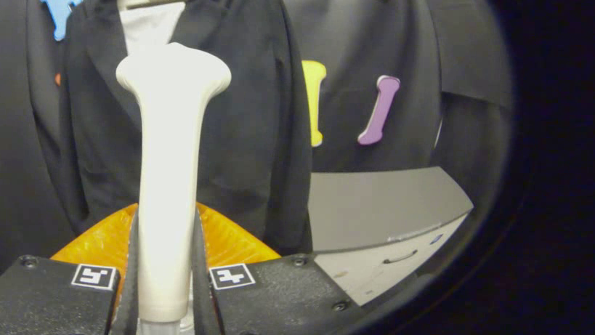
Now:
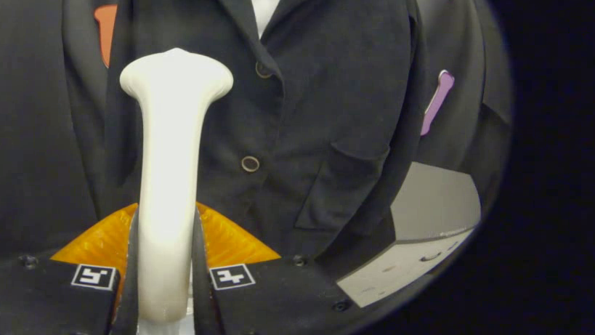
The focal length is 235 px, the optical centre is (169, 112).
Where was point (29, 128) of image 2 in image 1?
[12, 179]
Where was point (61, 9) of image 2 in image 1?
[27, 74]
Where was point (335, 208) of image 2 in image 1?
hidden
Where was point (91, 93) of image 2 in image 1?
[60, 150]
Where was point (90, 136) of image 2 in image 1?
[65, 184]
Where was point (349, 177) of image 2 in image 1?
[234, 206]
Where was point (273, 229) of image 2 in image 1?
hidden
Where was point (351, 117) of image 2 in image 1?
[220, 161]
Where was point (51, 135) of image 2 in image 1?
[31, 184]
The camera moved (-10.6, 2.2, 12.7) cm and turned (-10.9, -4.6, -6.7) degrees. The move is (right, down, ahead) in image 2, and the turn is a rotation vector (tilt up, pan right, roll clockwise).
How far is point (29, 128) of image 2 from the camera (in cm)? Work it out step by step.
In image 1: (12, 179)
Lens distortion: too large to triangulate
Depth: about 74.1 cm
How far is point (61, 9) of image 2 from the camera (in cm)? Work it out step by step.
In image 1: (27, 74)
Lens distortion: too large to triangulate
Depth: about 71.5 cm
